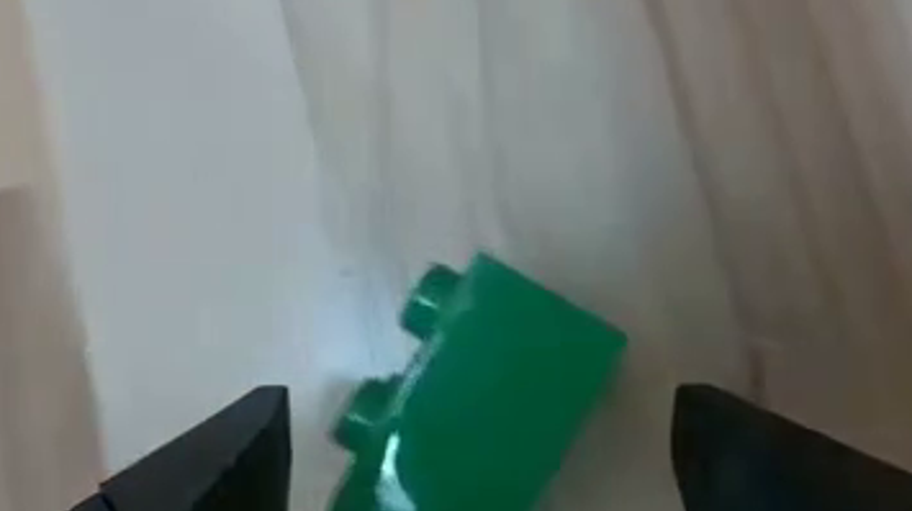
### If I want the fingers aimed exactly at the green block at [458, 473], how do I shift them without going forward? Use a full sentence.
Aligning the claw with the green block at [458, 473] in the end effector's frame takes 0.003 m to the left and 0.000 m down.

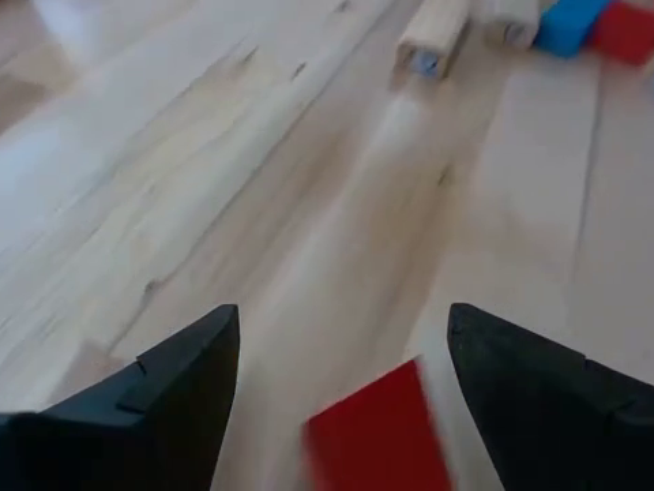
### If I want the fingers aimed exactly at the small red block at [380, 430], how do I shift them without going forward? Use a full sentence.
Aligning the claw with the small red block at [380, 430] in the end effector's frame takes 0.010 m to the right and 0.026 m down.

